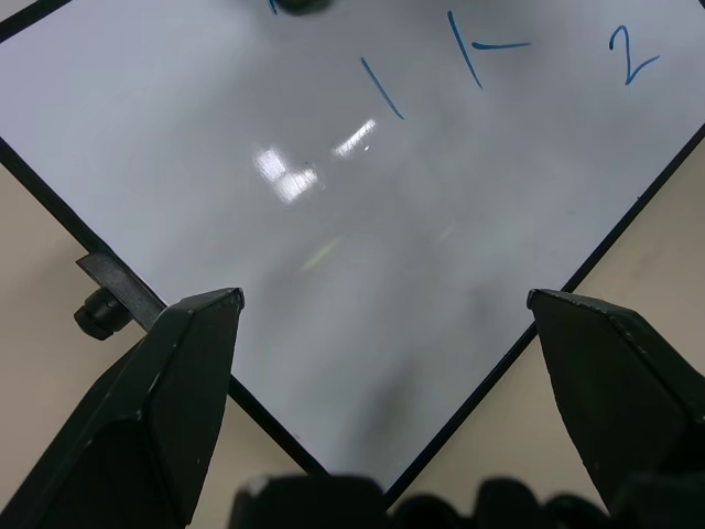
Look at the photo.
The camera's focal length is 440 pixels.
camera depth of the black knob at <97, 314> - 12.4 cm
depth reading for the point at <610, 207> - 18.7 cm
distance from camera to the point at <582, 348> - 8.4 cm
